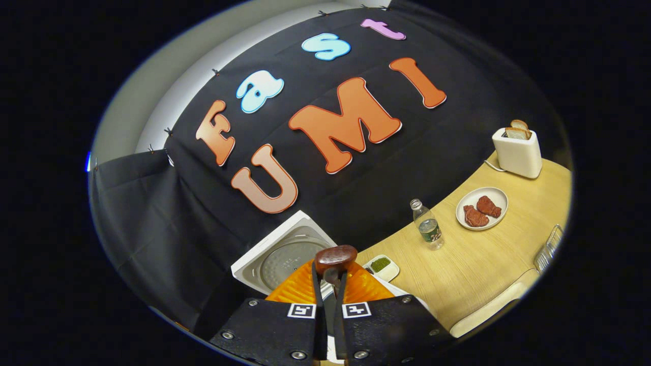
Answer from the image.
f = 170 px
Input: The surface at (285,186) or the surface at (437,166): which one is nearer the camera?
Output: the surface at (437,166)
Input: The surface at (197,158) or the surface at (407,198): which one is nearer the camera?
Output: the surface at (407,198)
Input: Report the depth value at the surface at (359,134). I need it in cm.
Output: 58.1 cm
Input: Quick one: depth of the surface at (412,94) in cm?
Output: 48.3 cm
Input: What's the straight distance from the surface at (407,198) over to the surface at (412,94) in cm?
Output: 50.2 cm
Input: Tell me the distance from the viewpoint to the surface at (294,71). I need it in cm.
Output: 52.7 cm
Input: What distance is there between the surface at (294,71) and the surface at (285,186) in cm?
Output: 60.1 cm
